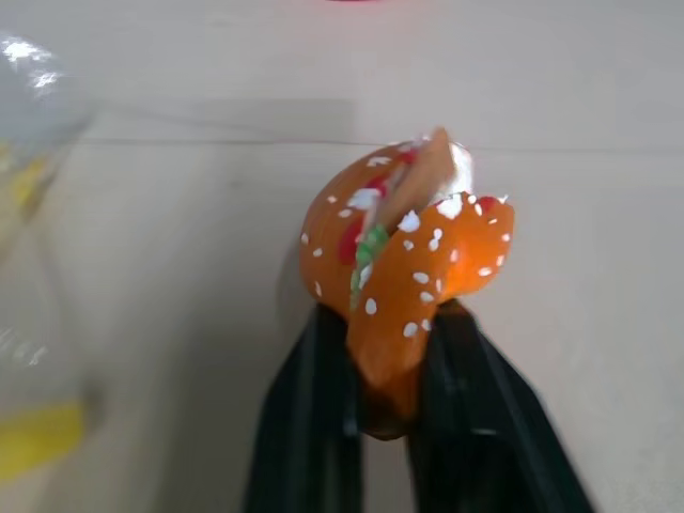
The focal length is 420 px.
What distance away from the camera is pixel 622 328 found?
112 mm

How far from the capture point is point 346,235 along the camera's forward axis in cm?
8.4

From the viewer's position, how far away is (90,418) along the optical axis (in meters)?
0.10

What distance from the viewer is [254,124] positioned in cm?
17.1

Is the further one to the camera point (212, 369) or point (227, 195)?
point (227, 195)

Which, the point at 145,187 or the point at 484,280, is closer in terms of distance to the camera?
the point at 484,280

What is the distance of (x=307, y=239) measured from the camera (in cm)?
9.8

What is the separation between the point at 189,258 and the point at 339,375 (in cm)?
8.2

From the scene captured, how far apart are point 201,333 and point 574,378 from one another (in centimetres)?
9.6

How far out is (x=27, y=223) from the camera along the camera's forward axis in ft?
0.45

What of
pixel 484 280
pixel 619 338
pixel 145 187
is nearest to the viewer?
pixel 484 280

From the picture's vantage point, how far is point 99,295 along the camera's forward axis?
120mm

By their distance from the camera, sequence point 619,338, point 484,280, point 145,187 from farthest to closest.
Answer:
point 145,187 → point 619,338 → point 484,280

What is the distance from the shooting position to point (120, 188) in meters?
0.15

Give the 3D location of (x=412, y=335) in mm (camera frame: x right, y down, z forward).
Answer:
(12, 12, 66)

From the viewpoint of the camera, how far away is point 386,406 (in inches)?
2.59

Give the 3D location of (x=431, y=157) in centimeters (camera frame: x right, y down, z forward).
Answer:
(2.0, -2.1, 8.9)

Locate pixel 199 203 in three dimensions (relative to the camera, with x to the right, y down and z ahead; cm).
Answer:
(-4.6, -1.9, 14.3)

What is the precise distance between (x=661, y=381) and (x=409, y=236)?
0.273ft

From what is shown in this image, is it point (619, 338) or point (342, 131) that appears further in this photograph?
point (342, 131)

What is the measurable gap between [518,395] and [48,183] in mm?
162

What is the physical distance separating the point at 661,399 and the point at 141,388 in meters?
0.13

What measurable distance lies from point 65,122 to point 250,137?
0.08m
